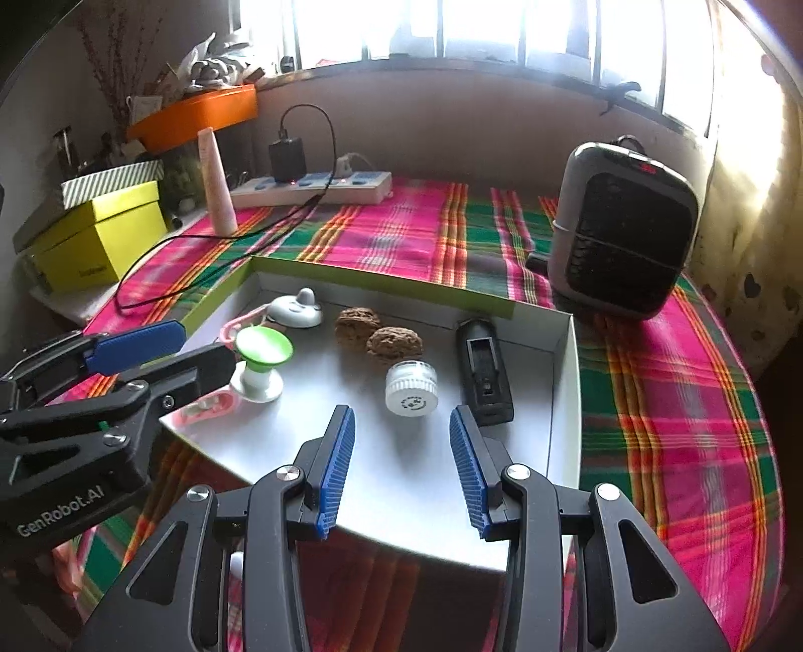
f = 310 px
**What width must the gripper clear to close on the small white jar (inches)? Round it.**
1

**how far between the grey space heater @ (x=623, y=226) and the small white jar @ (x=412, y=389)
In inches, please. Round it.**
7

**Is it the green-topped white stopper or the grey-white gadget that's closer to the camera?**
green-topped white stopper

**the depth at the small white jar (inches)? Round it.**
6

